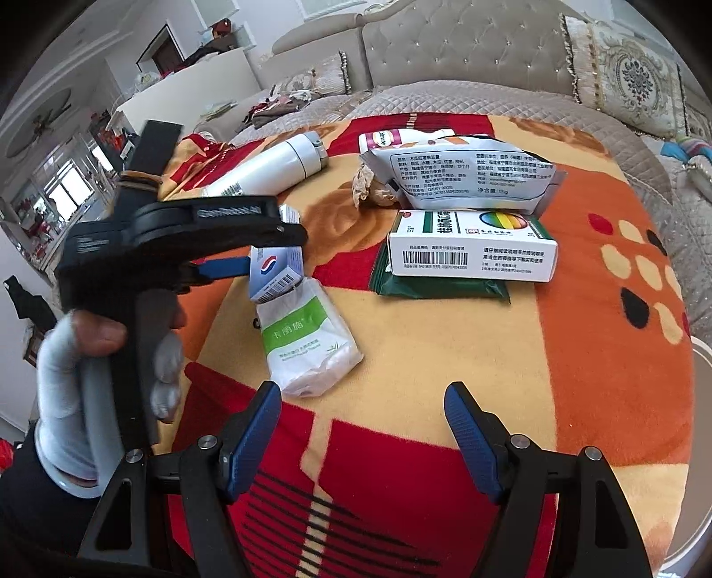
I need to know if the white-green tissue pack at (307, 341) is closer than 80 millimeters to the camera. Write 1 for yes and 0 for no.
0
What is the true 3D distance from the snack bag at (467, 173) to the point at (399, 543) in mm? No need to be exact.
211 millimeters
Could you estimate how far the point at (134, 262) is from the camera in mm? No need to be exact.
89 millimeters
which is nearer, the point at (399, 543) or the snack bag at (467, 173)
the point at (399, 543)
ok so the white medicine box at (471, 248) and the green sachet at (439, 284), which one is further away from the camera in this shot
the green sachet
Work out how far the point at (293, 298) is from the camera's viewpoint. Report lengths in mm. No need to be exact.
188 millimeters
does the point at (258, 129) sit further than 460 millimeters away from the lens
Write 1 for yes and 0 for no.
1
